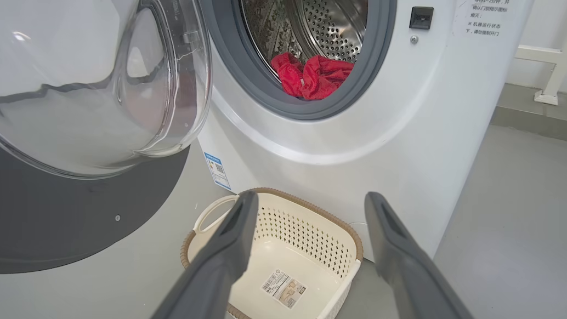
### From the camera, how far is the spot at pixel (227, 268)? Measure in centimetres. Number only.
7.7

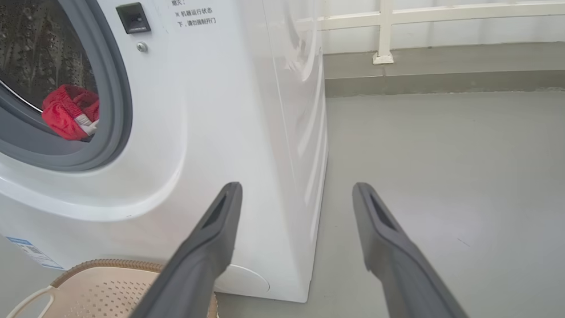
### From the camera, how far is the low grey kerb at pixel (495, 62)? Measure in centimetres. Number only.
97.0

